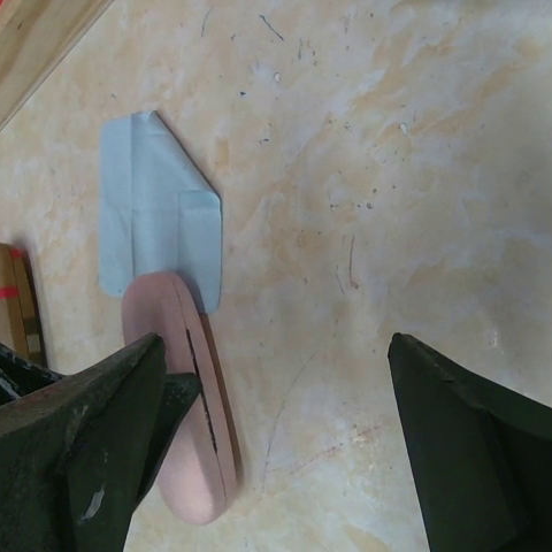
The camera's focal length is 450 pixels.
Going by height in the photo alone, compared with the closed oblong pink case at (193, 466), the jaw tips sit higher.
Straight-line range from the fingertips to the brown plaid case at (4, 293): 0.365 m.
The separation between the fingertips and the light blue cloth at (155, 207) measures 0.206 m.
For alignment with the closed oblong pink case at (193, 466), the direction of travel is left.
